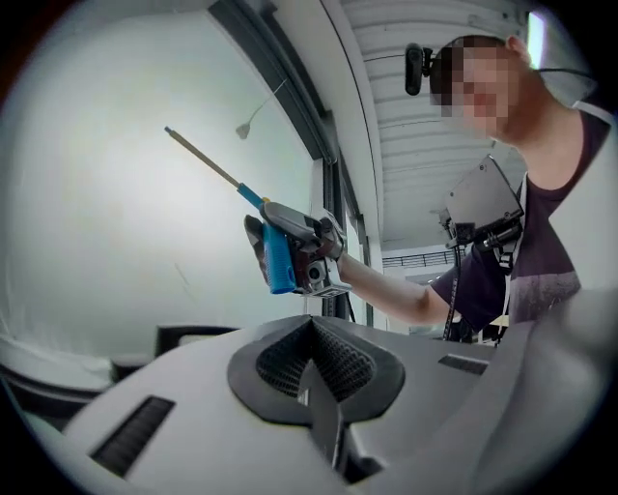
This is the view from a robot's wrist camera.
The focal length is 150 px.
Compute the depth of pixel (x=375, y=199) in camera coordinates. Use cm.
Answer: 195.8 cm from the camera.
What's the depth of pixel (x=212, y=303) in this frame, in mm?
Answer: Somewhere near 205 mm.
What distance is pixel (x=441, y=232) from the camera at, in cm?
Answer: 300.8 cm from the camera.
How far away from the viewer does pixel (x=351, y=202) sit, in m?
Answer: I'd say 2.028 m.
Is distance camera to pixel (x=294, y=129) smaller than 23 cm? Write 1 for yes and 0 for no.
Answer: 0
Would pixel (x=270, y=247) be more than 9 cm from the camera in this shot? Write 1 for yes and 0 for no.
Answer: 1
